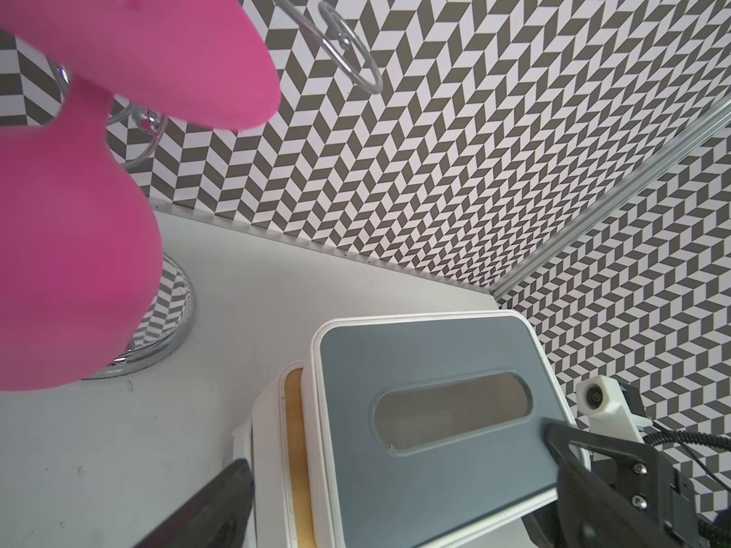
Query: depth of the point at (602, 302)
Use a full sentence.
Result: The picture puts the point at (602, 302) at a depth of 668 millimetres.
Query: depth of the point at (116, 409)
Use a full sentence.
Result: The picture puts the point at (116, 409) at a depth of 286 millimetres.
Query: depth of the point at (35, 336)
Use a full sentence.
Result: The picture puts the point at (35, 336) at a depth of 134 millimetres.
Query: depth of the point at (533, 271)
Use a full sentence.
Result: The picture puts the point at (533, 271) at a depth of 799 millimetres.
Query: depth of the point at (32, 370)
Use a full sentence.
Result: The picture puts the point at (32, 370) at a depth of 147 millimetres.
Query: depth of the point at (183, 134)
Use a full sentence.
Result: The picture puts the point at (183, 134) at a depth of 388 millimetres.
